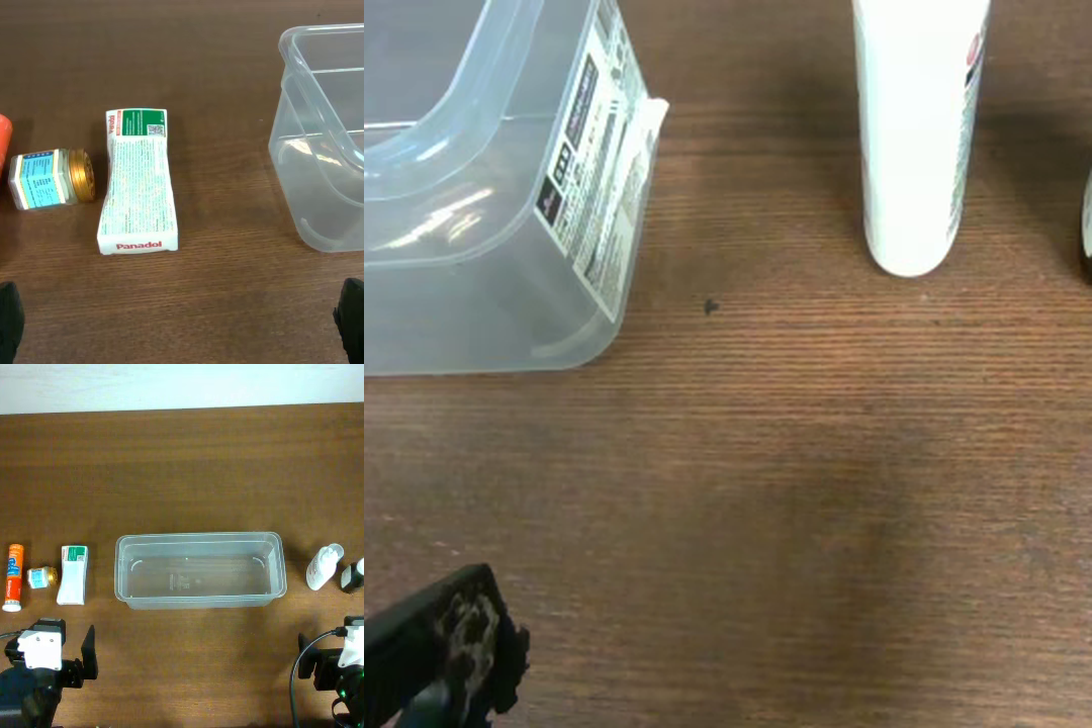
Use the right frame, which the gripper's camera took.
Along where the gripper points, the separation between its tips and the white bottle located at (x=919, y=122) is 8.8 cm.
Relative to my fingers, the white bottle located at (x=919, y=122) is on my right.
